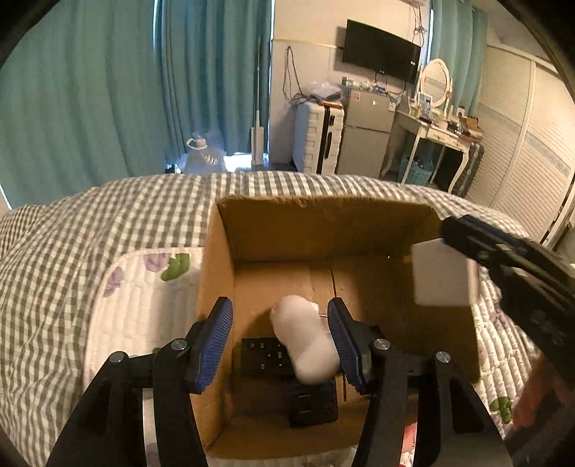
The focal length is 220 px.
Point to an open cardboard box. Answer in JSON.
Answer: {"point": [219, 259]}
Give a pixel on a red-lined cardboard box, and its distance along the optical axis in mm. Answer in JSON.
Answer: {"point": null, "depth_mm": null}
